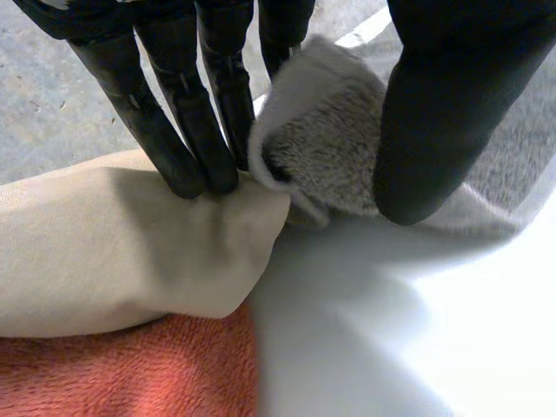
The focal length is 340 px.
Depth estimate for the orange towel at (129, 370), please.
A) 185 mm B) 112 mm
=> B)
Depth estimate for point (13, 40), please.
A) 193 mm B) 89 mm C) 419 mm D) 911 mm
=> C)
Depth estimate for point (40, 63), please.
A) 264 mm B) 97 mm C) 160 mm D) 437 mm
=> D)
Depth estimate for point (506, 287), please.
A) 218 mm B) 43 mm C) 127 mm D) 73 mm
=> C)
